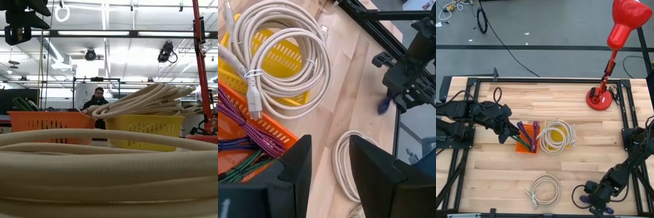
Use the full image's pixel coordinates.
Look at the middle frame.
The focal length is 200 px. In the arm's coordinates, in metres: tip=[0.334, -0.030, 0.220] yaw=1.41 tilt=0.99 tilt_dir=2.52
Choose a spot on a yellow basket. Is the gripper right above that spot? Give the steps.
Yellow basket: at (279, 57)
Where the gripper would land: (232, 188)
Error right in the picture ≈ 0.034 m
Error up in the picture ≈ 0.231 m
Picture right, in the arm's axes = (cos(yaw), sin(yaw)) = (cos(1.41), sin(1.41)) = (0.160, 0.987)
Picture up, in the arm's axes = (-sin(yaw), cos(yaw)) = (-0.987, 0.160)
Move = error right · picture right + error up · picture up = 0.034 · (0.160, 0.987) + 0.231 · (-0.987, 0.160) = (-0.223, 0.071) m
Target = tip + move = (0.334, -0.030) + (-0.223, 0.071) = (0.111, 0.041) m
Distance to move = √((-0.223)² + 0.071²) = 0.234 m
Lined up (within 0.02 m)? 0.234 ≥ 0.02, so no
